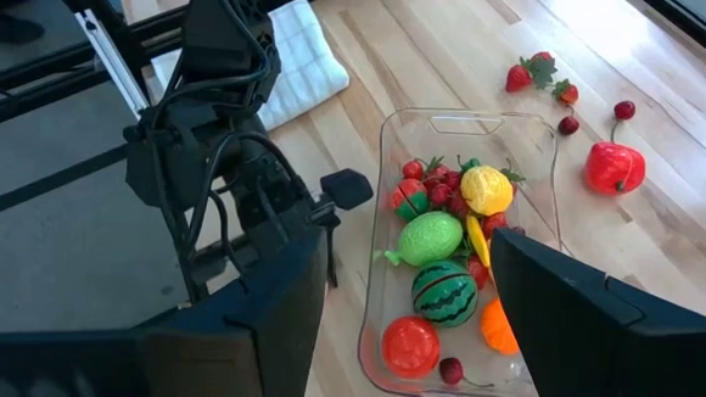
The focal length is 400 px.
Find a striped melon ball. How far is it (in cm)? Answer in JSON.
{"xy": [444, 291], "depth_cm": 35.2}
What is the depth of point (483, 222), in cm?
41.3
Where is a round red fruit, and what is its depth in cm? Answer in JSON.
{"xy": [412, 169], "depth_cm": 45.3}
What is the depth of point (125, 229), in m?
1.397
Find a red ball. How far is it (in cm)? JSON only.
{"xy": [569, 127], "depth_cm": 48.4}
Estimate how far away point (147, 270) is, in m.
1.318
